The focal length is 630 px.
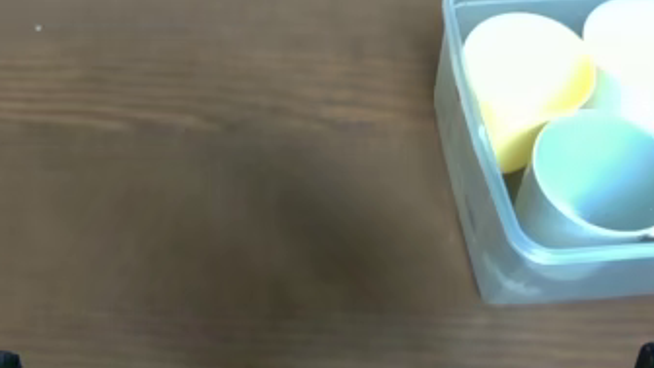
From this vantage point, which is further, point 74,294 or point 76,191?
point 76,191

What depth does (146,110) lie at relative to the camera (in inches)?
17.38

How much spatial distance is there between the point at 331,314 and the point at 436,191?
0.358 ft

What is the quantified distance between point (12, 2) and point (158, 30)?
122 millimetres

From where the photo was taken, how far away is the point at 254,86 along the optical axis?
0.457m

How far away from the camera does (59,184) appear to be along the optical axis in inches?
16.09

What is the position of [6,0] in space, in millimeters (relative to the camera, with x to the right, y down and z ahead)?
(-254, -145, 489)

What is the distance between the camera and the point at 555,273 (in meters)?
0.317

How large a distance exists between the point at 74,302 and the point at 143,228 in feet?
0.193

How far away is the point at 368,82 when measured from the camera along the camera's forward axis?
1.517 feet

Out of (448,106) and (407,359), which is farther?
(448,106)

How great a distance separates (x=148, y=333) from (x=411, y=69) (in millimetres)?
261

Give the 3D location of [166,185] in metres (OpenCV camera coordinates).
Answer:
(-0.105, 0.001, 0.413)

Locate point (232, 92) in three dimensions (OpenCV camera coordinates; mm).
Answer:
(-68, -66, 453)

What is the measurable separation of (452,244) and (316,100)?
140 mm

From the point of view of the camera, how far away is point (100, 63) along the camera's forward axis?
46.1 centimetres

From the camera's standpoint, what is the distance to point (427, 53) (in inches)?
18.87

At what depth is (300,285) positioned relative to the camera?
38.3 cm

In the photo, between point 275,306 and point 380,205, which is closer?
point 275,306

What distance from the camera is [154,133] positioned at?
1.418 ft

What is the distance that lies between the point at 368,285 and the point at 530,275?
99mm
